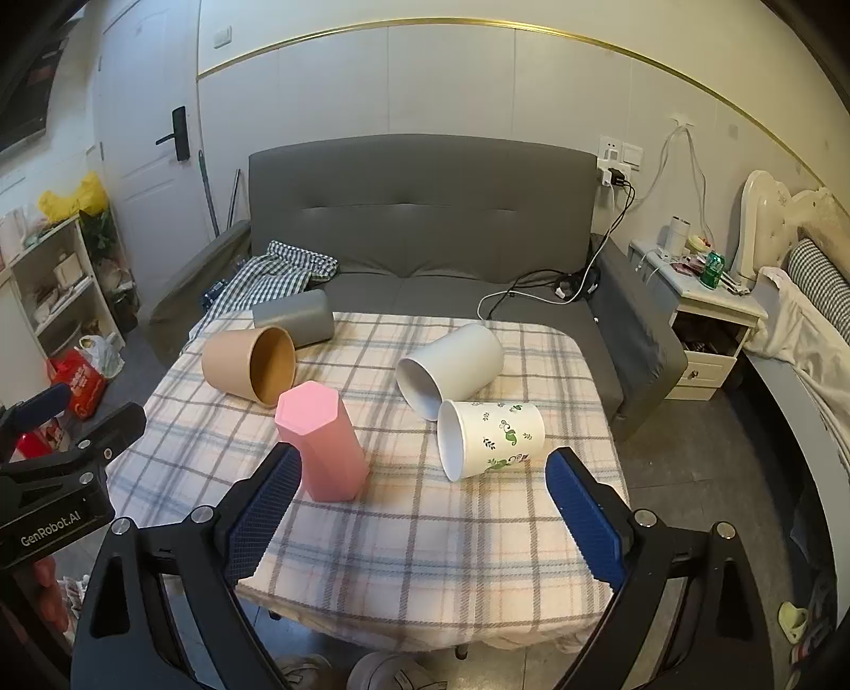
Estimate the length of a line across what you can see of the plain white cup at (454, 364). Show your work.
True size: about 11.8 cm
Edges: (405, 398), (496, 336)
Size in pixels = sqrt((496 - 405)^2 + (398 - 336)^2) = 110 px
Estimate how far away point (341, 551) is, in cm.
22.7
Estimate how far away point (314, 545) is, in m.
0.228
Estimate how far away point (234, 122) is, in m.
0.842
